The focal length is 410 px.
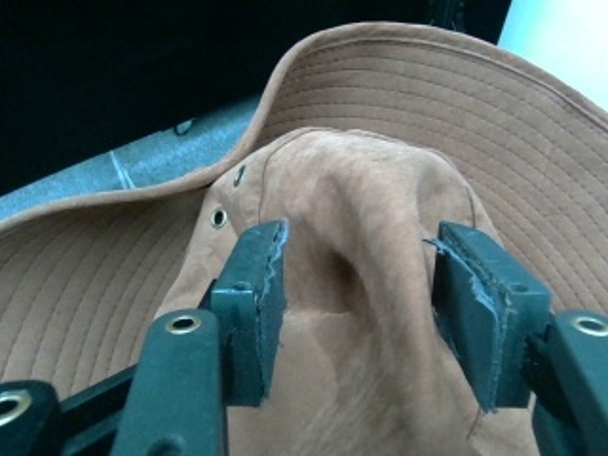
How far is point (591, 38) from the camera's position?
1.105 m

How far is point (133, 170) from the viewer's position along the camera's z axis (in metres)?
1.338

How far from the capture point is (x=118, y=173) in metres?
1.321

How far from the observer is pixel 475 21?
1.197 m

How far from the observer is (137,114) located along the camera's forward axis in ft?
3.995

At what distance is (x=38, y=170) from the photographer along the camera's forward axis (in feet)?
3.796
